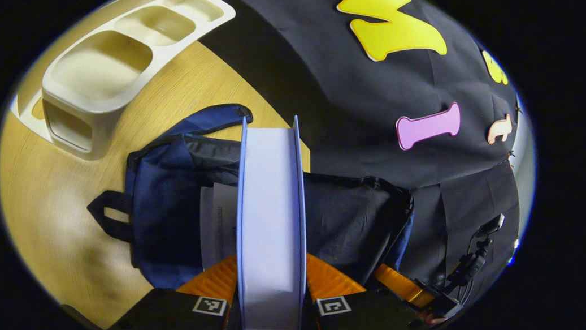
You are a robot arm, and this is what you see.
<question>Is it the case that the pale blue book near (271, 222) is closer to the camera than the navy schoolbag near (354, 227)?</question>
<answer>yes</answer>
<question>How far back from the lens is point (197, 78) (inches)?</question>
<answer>11.3 in</answer>
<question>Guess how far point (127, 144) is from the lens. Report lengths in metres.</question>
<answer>0.162 m</answer>
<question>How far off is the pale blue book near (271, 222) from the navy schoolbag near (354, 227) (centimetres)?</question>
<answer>16.7 cm</answer>
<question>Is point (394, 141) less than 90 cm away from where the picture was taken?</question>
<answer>yes</answer>
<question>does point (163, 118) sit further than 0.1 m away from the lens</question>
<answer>yes</answer>
